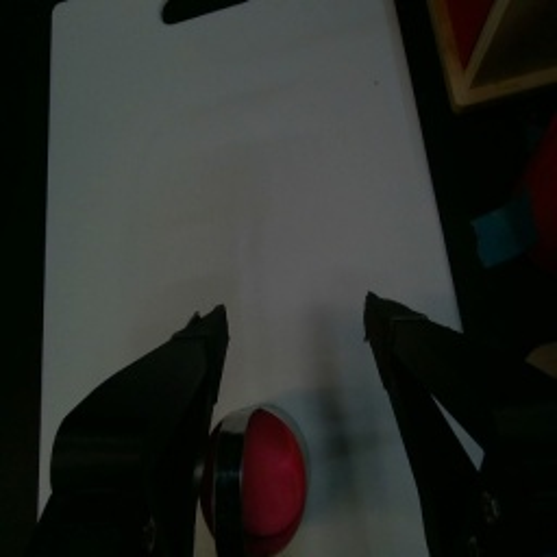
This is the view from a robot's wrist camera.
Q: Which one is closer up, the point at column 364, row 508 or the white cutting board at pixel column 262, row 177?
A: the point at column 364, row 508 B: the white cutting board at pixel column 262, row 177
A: A
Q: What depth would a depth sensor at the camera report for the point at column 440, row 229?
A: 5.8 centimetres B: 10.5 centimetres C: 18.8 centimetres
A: C
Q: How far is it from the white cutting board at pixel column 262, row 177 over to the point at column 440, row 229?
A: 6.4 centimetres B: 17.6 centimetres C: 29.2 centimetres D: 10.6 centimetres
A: D
